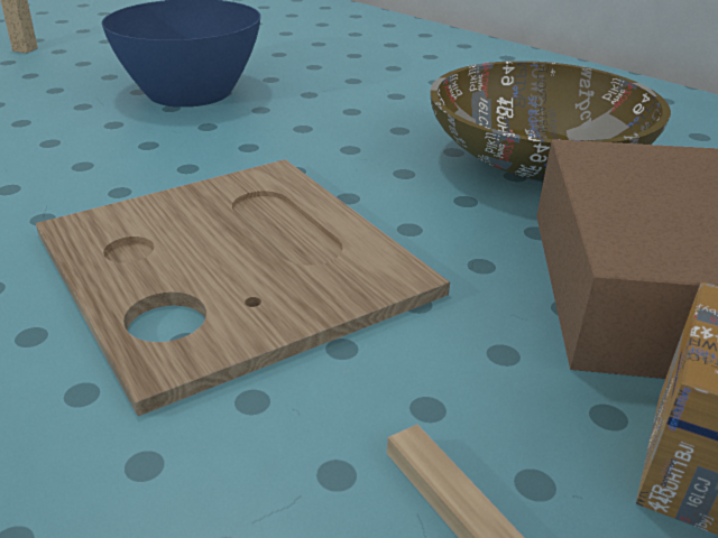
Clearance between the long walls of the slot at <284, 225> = 38 millimeters
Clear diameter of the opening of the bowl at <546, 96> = 148 millimeters
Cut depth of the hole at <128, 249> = 5 millimeters
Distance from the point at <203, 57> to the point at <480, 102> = 220 millimeters
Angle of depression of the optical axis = 34 deg
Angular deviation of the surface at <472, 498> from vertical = 90 deg
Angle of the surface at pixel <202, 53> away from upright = 16 deg
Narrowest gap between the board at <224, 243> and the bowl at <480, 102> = 89 millimeters
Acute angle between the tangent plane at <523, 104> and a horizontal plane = 40 deg
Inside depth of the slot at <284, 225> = 4 millimeters
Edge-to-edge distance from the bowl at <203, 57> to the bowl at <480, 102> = 164 millimeters
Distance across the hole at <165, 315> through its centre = 41 millimeters
